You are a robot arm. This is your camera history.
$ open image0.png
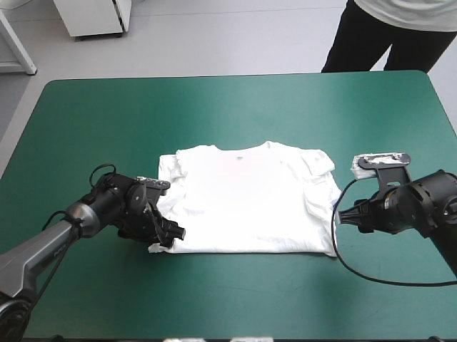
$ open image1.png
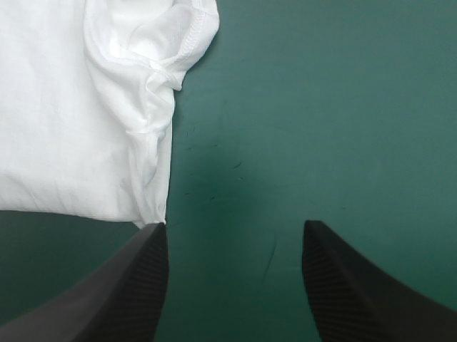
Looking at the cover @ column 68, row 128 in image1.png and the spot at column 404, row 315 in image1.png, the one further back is the cover @ column 68, row 128 in image1.png.
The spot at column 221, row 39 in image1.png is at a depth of 26.8 centimeters.
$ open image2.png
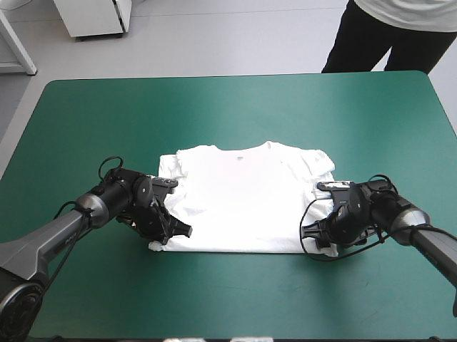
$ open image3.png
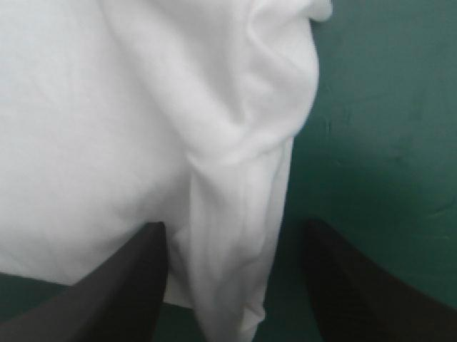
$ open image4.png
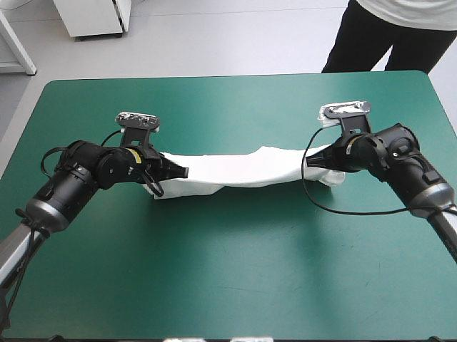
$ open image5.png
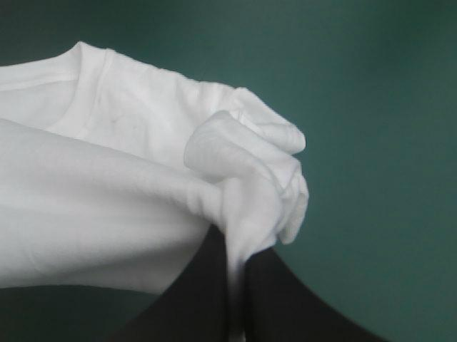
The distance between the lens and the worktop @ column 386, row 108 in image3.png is 10.8 centimeters.
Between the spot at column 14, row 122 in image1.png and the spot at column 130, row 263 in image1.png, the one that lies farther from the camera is the spot at column 14, row 122 in image1.png.
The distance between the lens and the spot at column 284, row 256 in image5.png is 27.2 centimeters.
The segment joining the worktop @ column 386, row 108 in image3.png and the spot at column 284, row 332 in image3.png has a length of 8.9 centimeters.
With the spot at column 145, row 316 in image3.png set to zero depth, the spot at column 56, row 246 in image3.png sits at 3.2 centimeters.
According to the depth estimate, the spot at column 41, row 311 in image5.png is 25.6 centimeters from the camera.
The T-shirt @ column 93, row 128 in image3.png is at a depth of 11.5 centimeters.
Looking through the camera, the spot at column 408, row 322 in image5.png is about 26.6 centimeters away.
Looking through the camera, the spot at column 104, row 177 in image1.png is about 26.1 centimeters away.
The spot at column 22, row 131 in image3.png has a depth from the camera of 11.8 centimeters.
